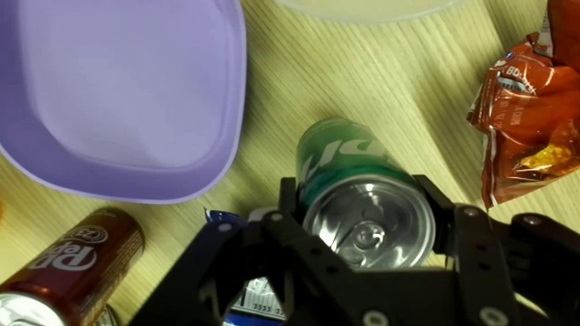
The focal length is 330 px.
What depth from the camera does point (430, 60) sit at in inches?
9.30

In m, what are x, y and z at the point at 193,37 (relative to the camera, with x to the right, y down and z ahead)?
(-0.070, -0.089, 0.236)

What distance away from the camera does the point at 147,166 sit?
26.6cm

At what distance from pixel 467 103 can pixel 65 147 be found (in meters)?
0.310

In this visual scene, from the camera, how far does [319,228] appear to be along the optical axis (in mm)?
136

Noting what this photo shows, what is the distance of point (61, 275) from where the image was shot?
0.202 metres

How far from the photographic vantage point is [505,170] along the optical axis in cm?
21.6

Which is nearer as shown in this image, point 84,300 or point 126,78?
point 84,300

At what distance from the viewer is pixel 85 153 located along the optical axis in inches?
10.41

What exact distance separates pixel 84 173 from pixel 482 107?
0.937 ft

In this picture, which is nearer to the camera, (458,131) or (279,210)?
(279,210)

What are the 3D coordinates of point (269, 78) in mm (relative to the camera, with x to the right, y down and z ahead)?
(-17, -63, 244)

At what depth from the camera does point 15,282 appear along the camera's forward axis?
0.620ft

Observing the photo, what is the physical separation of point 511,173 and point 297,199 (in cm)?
15.5

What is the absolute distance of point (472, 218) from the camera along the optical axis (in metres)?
0.121

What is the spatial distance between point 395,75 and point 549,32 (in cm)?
9.4

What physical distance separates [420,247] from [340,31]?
16.0 cm

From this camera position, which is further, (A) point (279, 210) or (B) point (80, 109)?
(B) point (80, 109)

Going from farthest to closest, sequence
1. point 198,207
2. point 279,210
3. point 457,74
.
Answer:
point 198,207 → point 457,74 → point 279,210

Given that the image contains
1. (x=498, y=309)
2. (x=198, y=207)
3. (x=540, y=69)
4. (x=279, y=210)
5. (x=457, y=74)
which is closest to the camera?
(x=498, y=309)

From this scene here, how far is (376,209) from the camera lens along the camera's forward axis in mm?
133

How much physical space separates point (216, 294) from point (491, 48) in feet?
0.791

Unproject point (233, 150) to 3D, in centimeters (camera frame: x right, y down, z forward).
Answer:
(-4.2, -0.9, 23.6)
